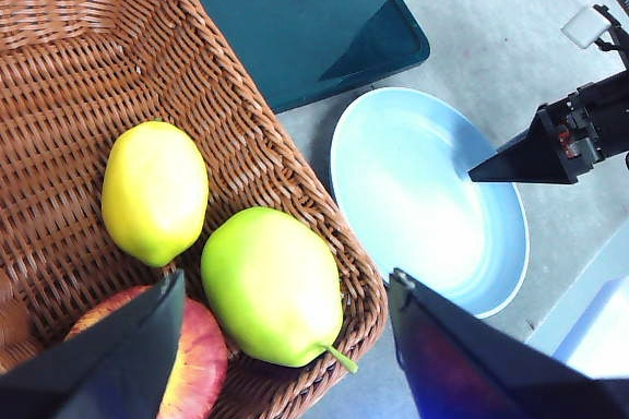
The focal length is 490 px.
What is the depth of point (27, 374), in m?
0.067
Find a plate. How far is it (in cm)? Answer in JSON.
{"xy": [428, 198], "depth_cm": 42.7}
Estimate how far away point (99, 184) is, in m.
0.292
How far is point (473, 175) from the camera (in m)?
0.451
